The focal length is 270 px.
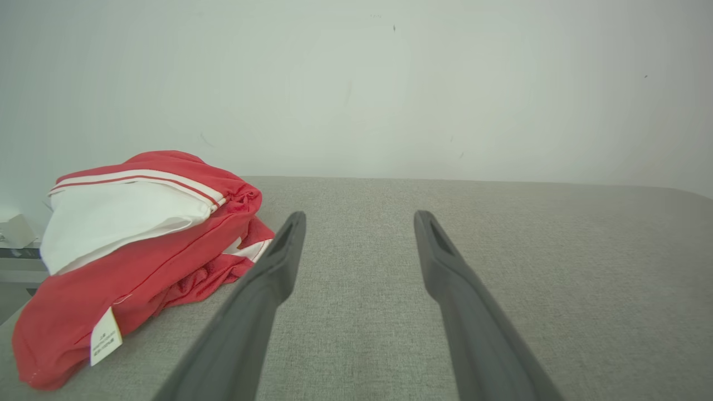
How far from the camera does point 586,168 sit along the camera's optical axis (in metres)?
0.651

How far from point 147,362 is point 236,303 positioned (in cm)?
19.7

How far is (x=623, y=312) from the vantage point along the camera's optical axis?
0.234m

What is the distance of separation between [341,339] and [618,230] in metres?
0.388

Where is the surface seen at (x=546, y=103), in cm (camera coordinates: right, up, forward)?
(41.3, 24.0, 57.6)

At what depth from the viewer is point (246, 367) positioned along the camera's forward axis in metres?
0.062

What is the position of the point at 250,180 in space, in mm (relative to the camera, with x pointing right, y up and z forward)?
(-185, 57, 463)

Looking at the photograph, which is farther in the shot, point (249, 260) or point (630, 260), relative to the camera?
point (630, 260)

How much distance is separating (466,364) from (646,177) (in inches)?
37.68

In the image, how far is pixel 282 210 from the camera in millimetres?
357

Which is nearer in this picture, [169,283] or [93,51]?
[169,283]

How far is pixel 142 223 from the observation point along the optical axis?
0.682ft

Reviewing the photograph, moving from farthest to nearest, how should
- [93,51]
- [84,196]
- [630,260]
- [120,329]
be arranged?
1. [93,51]
2. [630,260]
3. [84,196]
4. [120,329]

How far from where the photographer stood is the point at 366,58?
0.524 metres

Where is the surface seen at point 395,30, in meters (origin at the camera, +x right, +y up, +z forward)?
(0.071, 0.348, 0.503)

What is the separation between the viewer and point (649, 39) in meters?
0.516

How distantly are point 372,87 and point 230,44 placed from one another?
0.287 m

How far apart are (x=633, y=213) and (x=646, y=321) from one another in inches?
9.66

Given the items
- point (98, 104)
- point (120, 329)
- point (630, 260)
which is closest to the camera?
point (120, 329)

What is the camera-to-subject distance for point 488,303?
6.7cm

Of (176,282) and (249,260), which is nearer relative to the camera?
(176,282)

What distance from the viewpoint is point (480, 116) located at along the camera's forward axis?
585mm

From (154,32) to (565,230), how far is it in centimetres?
76.1
